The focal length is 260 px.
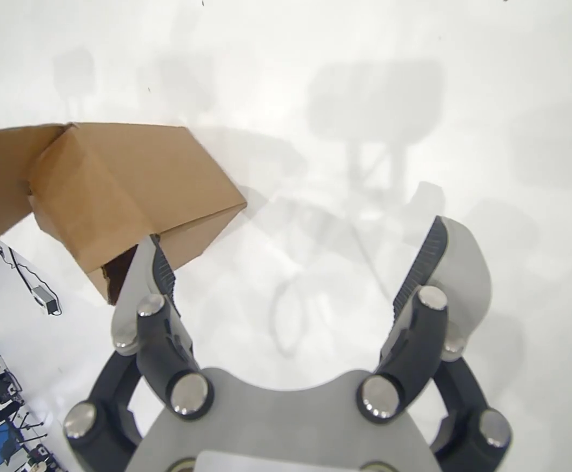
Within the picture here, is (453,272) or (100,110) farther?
(100,110)

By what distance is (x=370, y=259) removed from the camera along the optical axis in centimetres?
16.7

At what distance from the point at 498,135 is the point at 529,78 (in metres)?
0.028

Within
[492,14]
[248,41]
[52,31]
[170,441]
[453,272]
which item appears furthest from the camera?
[52,31]

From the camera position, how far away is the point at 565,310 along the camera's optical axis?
0.133m

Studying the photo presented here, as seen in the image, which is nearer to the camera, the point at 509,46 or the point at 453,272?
the point at 453,272

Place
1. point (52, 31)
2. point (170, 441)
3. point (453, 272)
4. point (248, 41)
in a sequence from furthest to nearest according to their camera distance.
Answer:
point (52, 31) → point (248, 41) → point (453, 272) → point (170, 441)

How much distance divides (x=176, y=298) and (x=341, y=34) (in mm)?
255

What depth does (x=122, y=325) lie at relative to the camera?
8.3 cm

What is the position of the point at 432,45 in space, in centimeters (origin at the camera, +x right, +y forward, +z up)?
(7.4, 11.8, 9.4)

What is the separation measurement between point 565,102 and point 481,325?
0.405 ft

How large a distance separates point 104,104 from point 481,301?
0.971ft

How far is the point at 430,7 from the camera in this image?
0.113 meters

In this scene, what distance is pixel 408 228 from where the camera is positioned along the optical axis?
152 mm

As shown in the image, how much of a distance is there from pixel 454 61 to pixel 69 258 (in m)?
0.431

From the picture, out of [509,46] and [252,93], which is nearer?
[509,46]

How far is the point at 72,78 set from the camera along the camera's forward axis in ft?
0.737

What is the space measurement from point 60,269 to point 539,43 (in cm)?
50.5

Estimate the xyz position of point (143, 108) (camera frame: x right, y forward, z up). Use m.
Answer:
(-0.115, 0.200, 0.105)

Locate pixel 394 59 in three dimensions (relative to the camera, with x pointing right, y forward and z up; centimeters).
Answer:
(5.8, 12.7, 9.2)

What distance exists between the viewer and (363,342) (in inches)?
7.45

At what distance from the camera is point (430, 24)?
0.380 ft

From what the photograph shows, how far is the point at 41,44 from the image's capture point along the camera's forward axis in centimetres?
23.0
